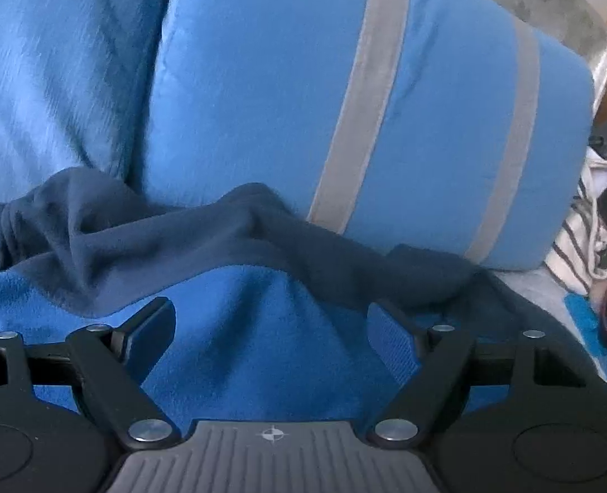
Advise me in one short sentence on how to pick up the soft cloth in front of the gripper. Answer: Pinch a raised fold of the fabric gently and lift it slowly so it doesn't snag.
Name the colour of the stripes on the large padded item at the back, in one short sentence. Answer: The stripes are grey.
When you look at this photo, can you tell me which of the two, the spot at (353, 237) or the spot at (513, 288), is positioned farther away from the camera that took it? Answer: spot at (513, 288)
What's the range from the camera to the spot at (251, 330), in millimetres? Answer: 231
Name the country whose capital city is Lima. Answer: Peru
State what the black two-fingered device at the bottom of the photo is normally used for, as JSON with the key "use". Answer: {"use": "gripping and picking up objects"}
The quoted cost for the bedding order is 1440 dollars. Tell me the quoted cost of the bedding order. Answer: 1440 dollars
Straight-line distance, the spot at (40, 167) to the spot at (251, 330), in millimetres? Answer: 228
